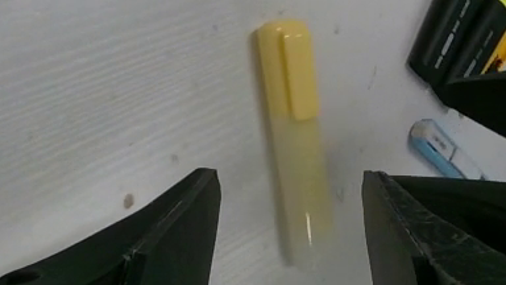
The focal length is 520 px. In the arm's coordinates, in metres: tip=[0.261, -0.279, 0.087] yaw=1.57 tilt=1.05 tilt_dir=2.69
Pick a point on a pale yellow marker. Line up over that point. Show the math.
Pale yellow marker: at (286, 57)
Going straight down, the gripper lands at: (180, 164)
Gap right in the image: about 0.042 m
Gap up in the image: about 0.045 m
Image right, in the arm's axes = (cos(yaw), sin(yaw)) = (cos(1.57), sin(1.57)) = (0.001, 1.000)
Image up, in the arm's axes = (-sin(yaw), cos(yaw)) = (-1.000, 0.001)
Move = gap right * image right + gap up * image up = 0.042 * (0.001, 1.000) + 0.045 * (-1.000, 0.001) = (-0.045, 0.042) m
Goal = tip + move = (0.261, -0.279) + (-0.045, 0.042) = (0.216, -0.237) m
Distance to move = sqrt((-0.045)^2 + 0.042^2) = 0.062 m
Lined up to begin with (within 0.02 m)? 0.062 >= 0.02, so no
